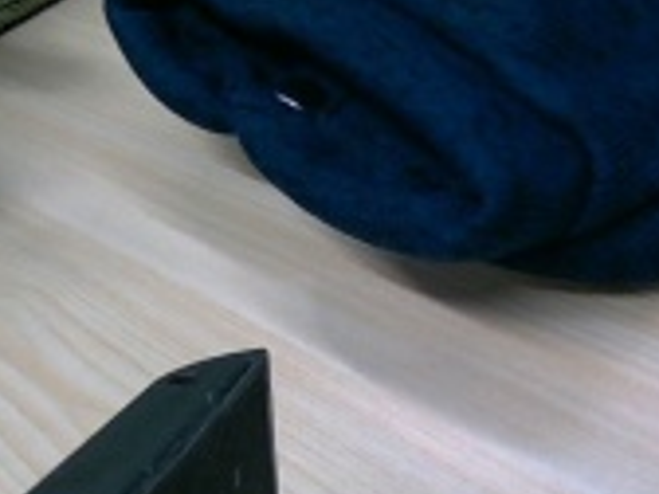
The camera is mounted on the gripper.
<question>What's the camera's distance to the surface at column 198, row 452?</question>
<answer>About 7.8 centimetres.</answer>
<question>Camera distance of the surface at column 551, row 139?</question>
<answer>About 15.9 centimetres.</answer>
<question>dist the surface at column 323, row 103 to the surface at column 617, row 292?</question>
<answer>About 7.9 centimetres.</answer>
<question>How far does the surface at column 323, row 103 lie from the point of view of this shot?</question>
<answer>About 20.3 centimetres.</answer>
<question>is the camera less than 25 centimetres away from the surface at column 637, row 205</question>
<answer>Yes.</answer>
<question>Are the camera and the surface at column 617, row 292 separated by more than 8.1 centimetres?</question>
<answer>Yes.</answer>
